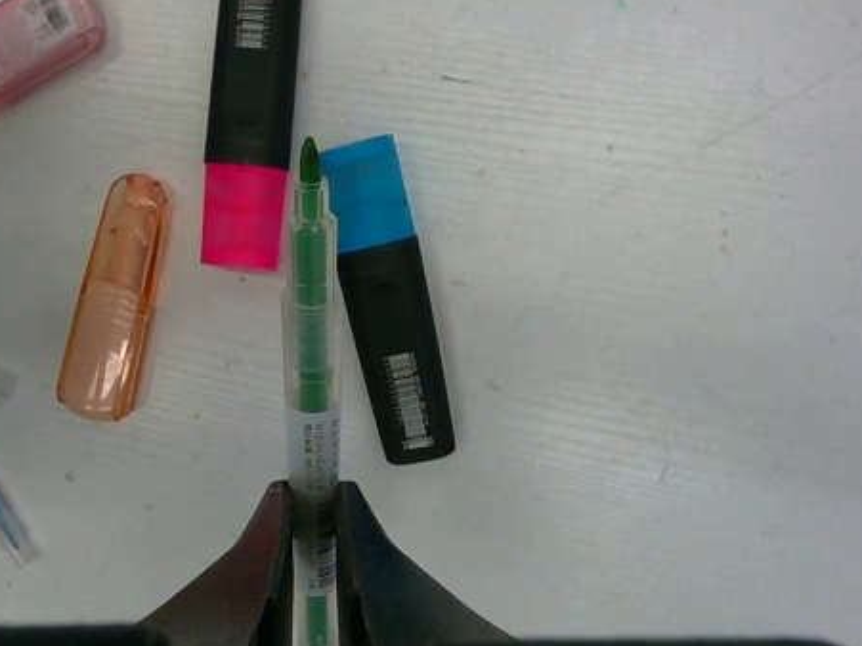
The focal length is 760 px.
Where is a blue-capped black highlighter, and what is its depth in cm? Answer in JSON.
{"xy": [383, 302], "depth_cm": 23.9}
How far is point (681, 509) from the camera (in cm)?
25.5
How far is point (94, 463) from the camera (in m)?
0.280
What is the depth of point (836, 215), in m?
0.229
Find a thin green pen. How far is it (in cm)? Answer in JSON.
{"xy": [310, 302], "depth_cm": 10.9}
